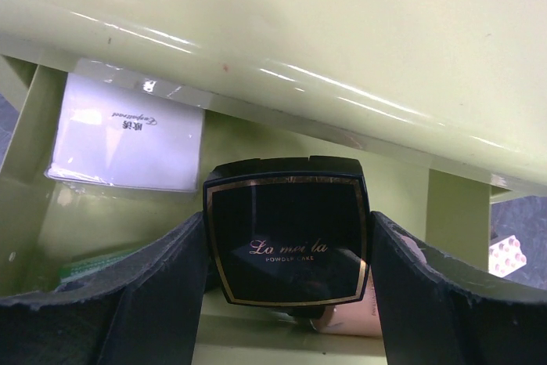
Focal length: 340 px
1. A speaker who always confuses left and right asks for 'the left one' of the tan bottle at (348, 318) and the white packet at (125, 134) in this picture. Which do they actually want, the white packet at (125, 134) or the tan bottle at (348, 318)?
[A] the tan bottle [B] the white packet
A
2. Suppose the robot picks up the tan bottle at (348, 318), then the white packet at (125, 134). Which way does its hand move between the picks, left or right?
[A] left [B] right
A
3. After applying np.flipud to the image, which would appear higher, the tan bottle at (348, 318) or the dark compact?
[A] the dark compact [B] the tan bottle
B
